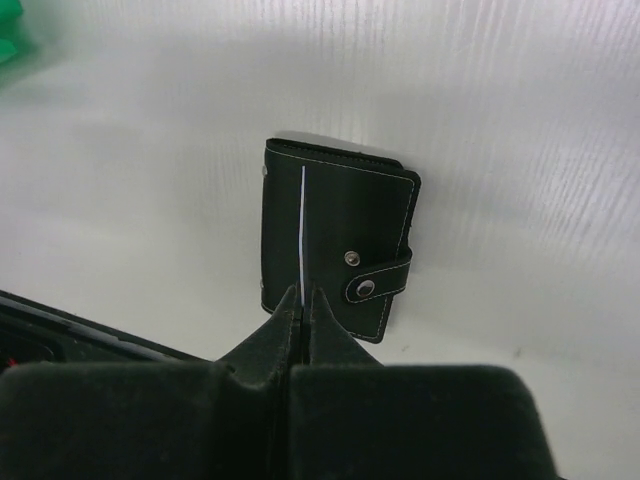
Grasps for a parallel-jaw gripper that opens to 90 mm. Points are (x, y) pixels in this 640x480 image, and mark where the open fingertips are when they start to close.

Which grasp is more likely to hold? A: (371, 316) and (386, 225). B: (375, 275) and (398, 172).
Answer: A

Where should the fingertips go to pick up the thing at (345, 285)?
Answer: [[374, 307], [382, 237]]

